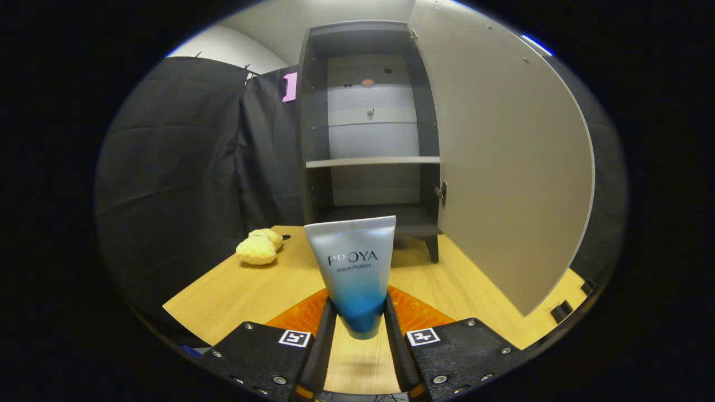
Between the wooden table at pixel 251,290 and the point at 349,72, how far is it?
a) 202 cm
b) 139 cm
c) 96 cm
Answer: c) 96 cm
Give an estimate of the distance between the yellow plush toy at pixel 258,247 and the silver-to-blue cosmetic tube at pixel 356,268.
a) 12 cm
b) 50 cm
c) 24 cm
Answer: b) 50 cm
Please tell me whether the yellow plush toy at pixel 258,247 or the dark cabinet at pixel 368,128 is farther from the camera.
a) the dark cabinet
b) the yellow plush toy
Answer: a) the dark cabinet
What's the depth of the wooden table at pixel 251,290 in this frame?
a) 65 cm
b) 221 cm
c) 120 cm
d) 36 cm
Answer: d) 36 cm
